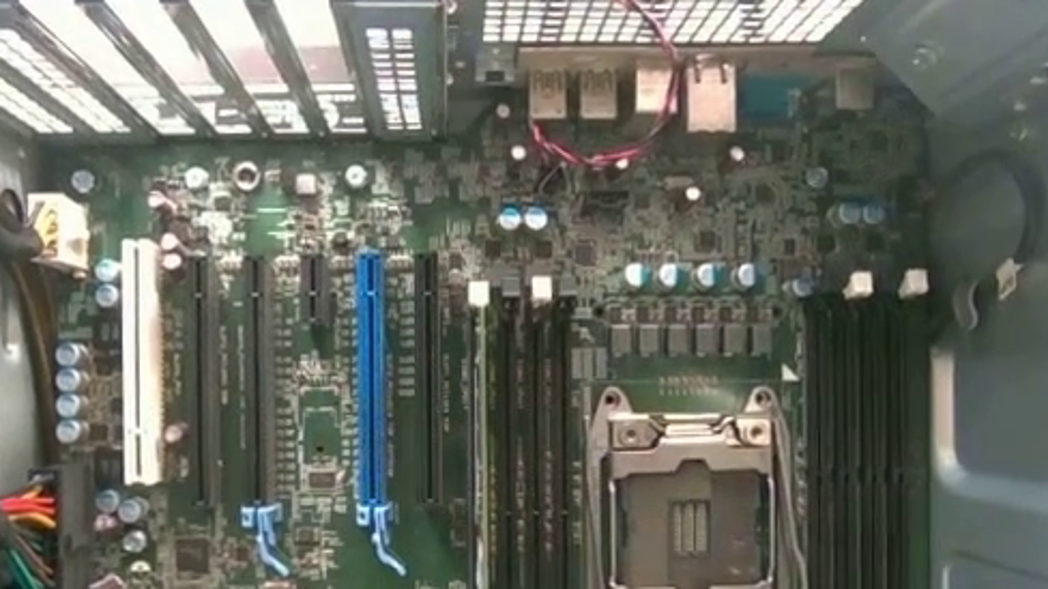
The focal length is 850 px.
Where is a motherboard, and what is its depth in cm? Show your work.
Position in the image: (492, 418)
Endpoints: (96, 476), (923, 461)
Span in pixels = √((923 − 96)² + (476 − 461)²) = 827 px
Physical span ≈ 30.7 cm
Depth = focal length × physical span / span in pixels = 850 × 30.7 / 827 = 31.6 cm
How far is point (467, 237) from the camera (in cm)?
31.4
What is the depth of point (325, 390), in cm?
31.3
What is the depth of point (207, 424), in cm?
30.5
